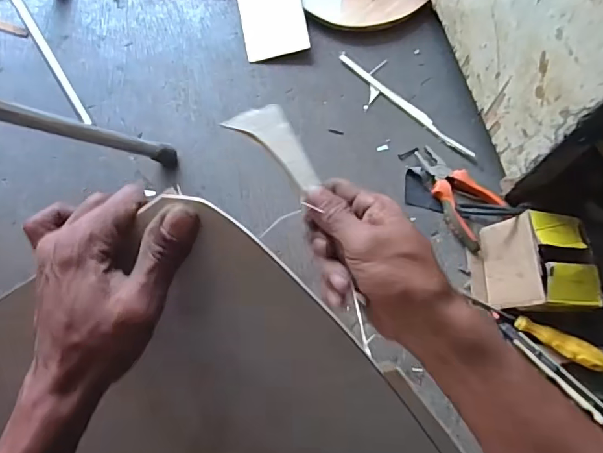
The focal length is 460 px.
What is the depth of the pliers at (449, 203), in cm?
66.5
